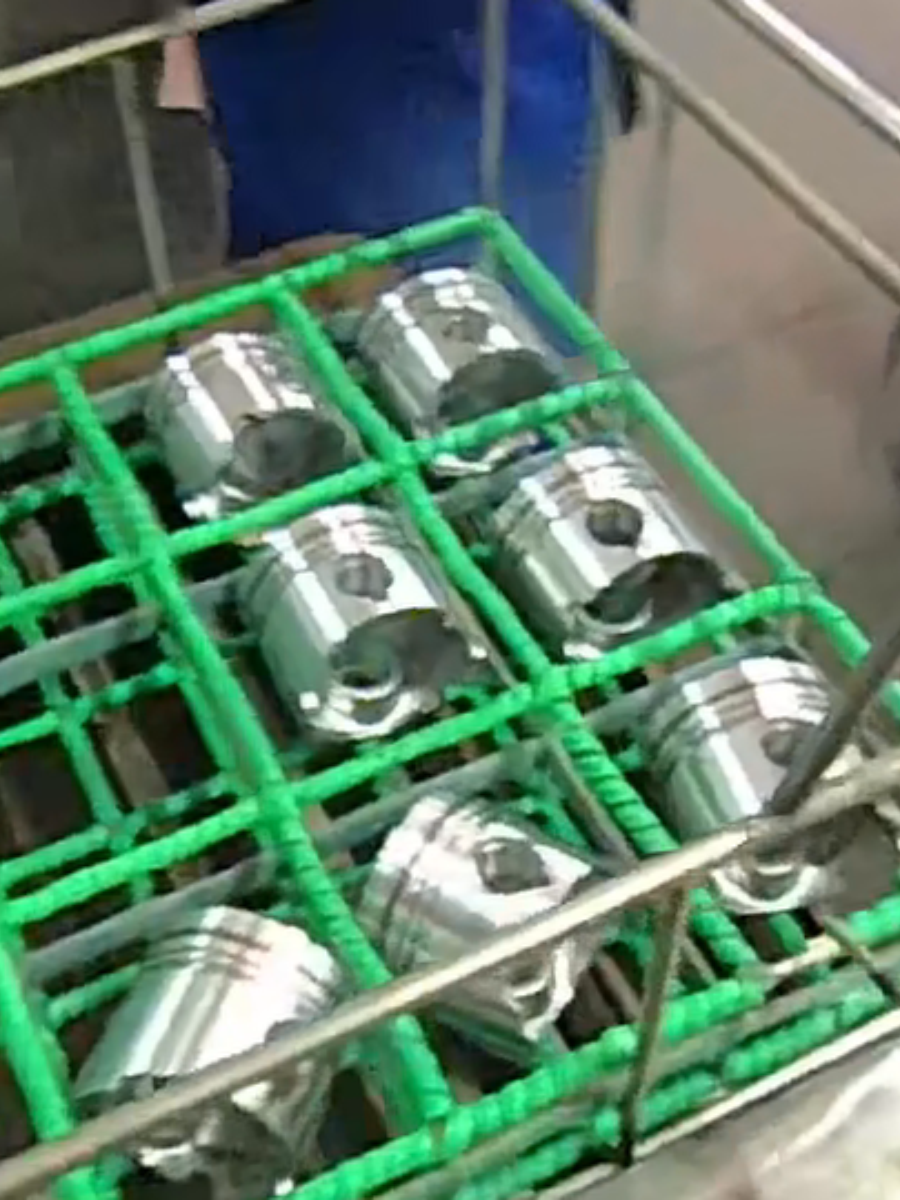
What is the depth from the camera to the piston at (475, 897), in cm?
63.3
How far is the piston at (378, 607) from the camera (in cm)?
75.2
